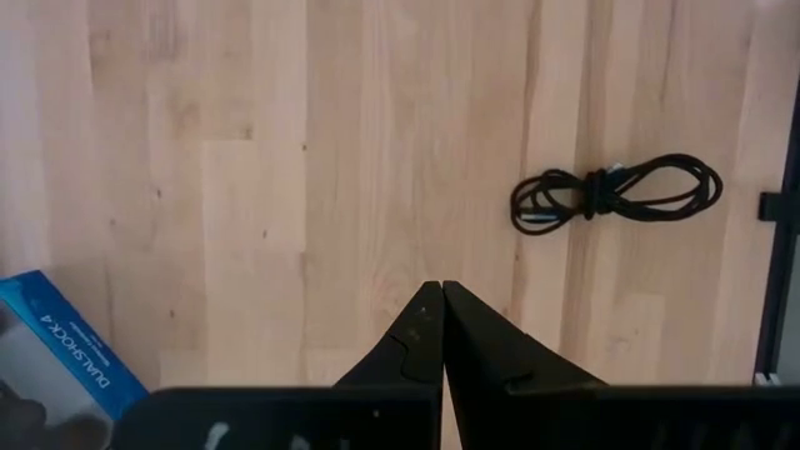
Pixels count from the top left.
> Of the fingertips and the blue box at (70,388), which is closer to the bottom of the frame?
the blue box at (70,388)
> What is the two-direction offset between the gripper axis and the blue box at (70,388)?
left: 26.4 centimeters, then down: 16.3 centimeters
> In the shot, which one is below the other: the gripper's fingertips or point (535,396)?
point (535,396)
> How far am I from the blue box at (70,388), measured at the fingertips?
34.3 centimeters
